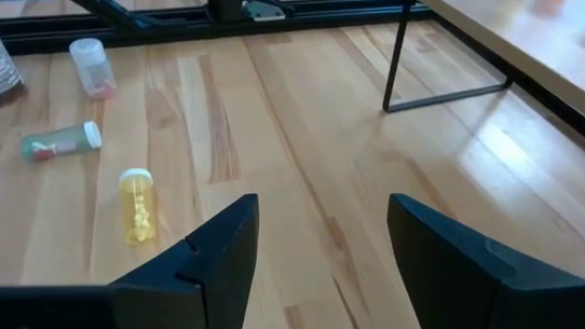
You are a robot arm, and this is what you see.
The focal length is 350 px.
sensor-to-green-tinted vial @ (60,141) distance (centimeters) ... 33.5
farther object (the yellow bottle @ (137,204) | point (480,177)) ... point (480,177)
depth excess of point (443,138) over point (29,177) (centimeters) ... 7.0
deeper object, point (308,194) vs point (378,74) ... point (378,74)
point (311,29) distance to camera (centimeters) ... 55.6
